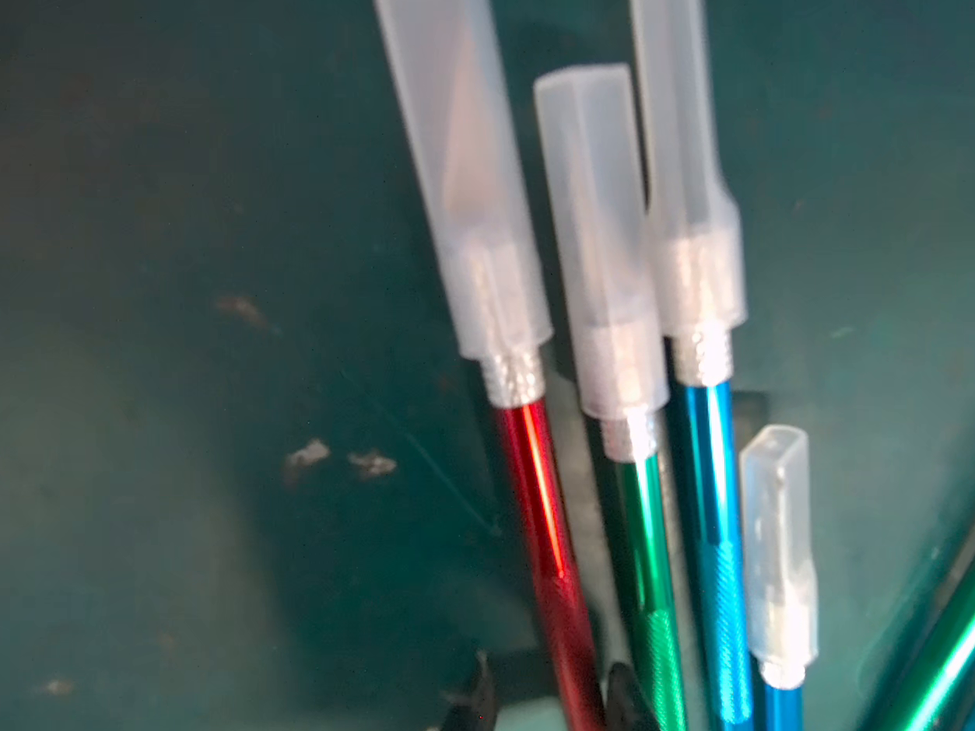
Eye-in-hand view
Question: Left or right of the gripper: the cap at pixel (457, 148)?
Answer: left

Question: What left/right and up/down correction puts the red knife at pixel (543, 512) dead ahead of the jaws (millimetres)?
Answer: left by 1, up by 34

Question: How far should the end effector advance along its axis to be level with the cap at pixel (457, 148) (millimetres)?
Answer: 7

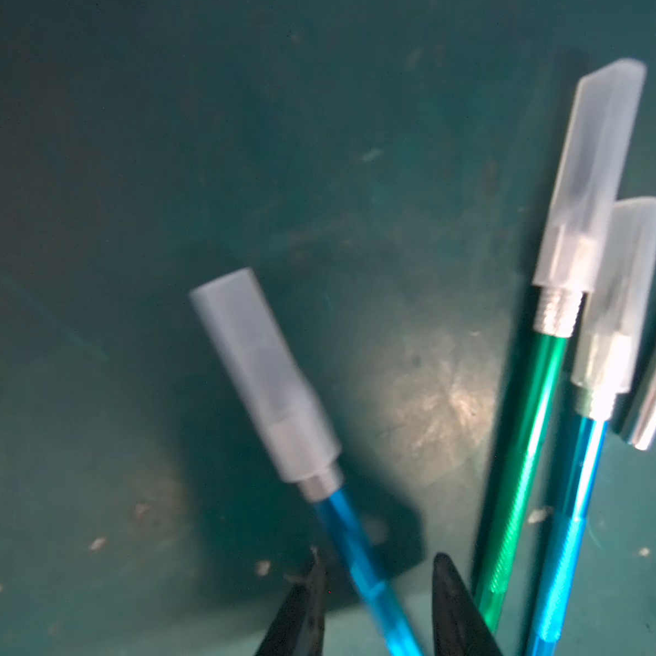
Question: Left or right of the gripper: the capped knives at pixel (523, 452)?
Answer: right

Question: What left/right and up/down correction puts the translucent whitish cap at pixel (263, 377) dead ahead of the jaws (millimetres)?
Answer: left by 25, up by 46

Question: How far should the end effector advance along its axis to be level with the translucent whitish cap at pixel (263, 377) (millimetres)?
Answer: 6

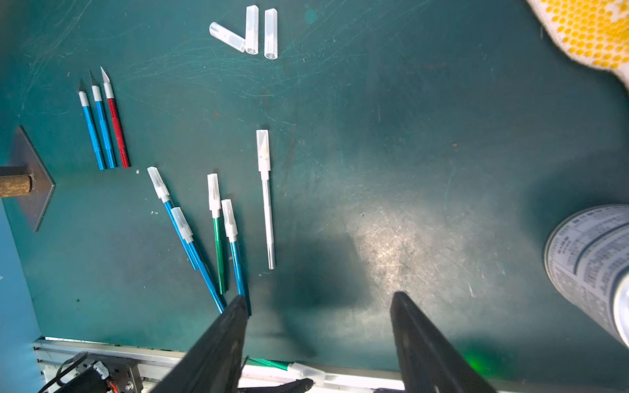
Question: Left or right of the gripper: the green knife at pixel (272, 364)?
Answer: left

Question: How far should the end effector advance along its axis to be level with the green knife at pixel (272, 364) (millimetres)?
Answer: 86

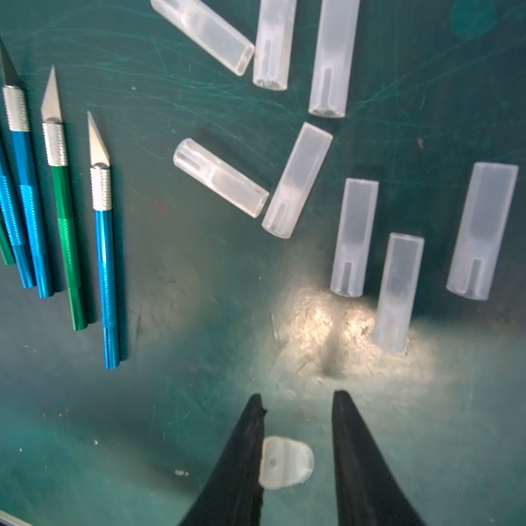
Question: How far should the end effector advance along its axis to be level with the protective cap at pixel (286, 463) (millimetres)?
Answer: 30

